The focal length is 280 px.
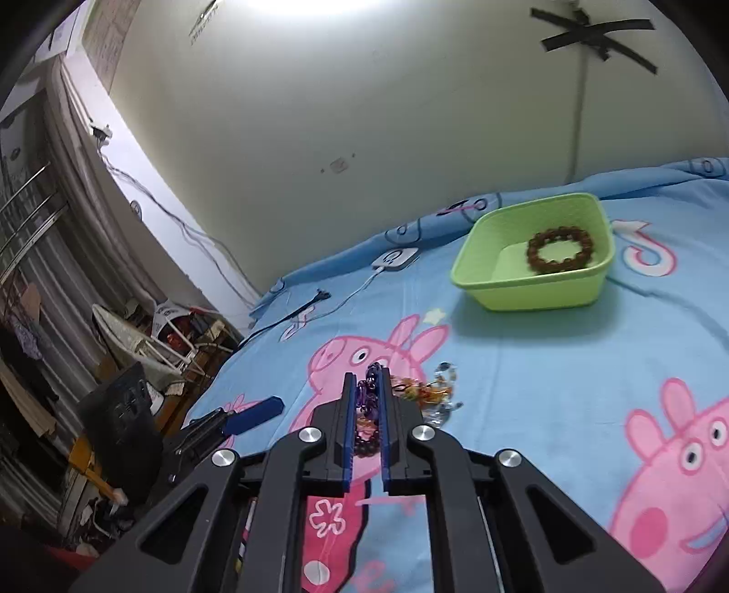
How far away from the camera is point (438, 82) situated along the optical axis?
0.968 feet

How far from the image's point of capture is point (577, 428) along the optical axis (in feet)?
0.457

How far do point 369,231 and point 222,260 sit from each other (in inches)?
21.14

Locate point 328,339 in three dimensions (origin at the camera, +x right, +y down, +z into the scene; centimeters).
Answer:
(-6.0, 4.4, 43.9)

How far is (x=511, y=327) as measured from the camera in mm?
246

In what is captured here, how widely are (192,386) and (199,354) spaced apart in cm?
10.8

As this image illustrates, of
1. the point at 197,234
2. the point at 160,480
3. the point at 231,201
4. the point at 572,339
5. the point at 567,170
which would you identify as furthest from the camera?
the point at 197,234

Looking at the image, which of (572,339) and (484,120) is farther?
(484,120)

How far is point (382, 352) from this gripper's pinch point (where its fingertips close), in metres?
0.210

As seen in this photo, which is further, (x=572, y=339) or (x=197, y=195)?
(x=197, y=195)

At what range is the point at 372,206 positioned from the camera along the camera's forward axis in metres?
0.506

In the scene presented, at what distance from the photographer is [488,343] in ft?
0.820

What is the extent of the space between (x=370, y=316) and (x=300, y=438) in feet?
1.138

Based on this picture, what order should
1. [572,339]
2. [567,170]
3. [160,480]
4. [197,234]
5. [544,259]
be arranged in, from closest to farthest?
[160,480]
[572,339]
[544,259]
[567,170]
[197,234]

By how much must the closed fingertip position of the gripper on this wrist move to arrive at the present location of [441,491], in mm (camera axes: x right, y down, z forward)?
(16, 4, -77)

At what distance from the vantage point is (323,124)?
411 millimetres

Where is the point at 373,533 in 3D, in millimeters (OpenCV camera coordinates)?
(6, 172, 168)

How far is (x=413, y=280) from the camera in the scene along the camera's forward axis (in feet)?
1.384

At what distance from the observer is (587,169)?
27.8cm

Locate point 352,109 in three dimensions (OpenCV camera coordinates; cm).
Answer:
(-2.2, -33.2, 37.5)

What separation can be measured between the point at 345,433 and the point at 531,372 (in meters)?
0.185

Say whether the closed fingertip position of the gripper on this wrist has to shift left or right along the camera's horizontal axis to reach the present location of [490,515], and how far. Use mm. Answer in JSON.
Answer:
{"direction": "right", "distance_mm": 32}

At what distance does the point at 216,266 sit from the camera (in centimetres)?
79.8

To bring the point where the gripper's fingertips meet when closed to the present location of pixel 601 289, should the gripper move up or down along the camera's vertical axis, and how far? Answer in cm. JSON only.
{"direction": "up", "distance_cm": 5.7}

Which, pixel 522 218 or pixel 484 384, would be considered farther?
pixel 522 218

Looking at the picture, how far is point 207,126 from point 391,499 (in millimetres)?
760

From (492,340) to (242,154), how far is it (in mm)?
610
